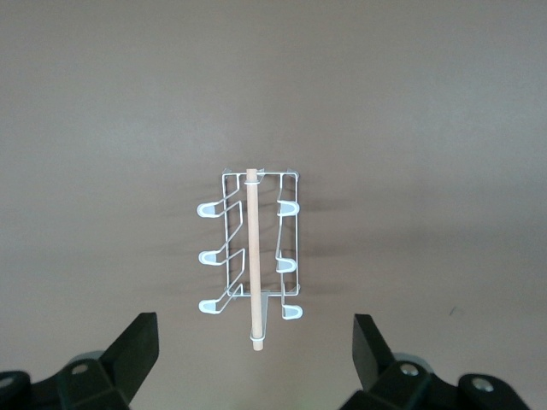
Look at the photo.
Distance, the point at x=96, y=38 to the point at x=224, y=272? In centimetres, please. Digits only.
46.7
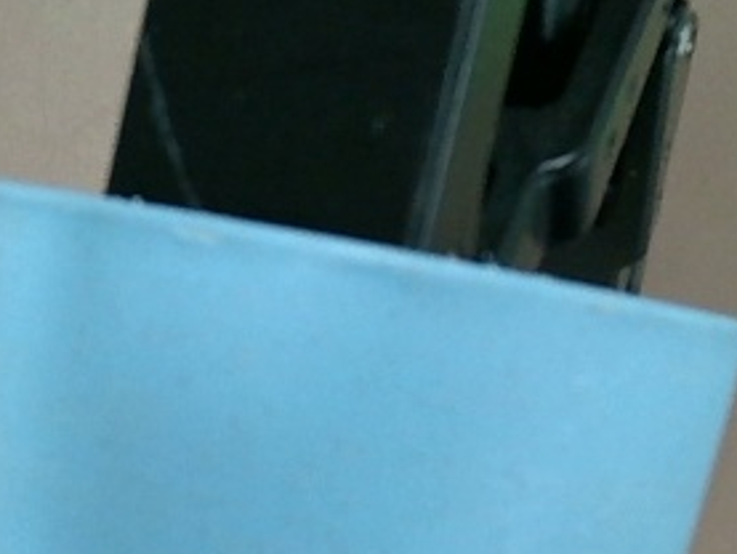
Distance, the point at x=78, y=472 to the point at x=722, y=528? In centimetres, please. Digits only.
41.7
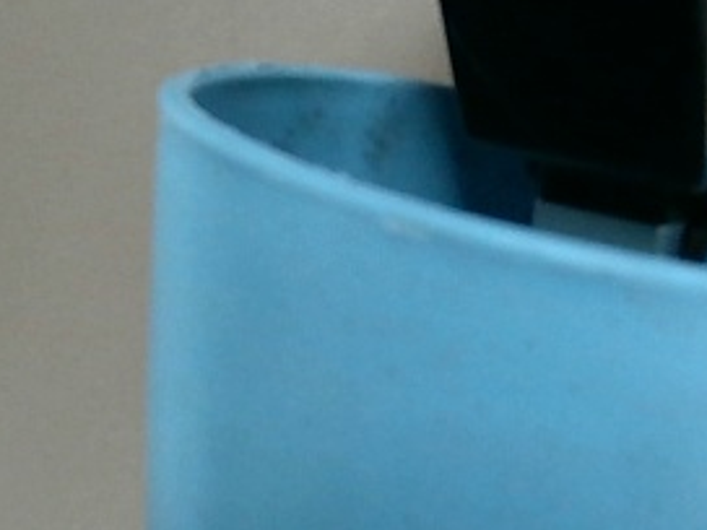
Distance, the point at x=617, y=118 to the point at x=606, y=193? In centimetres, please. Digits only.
1.4
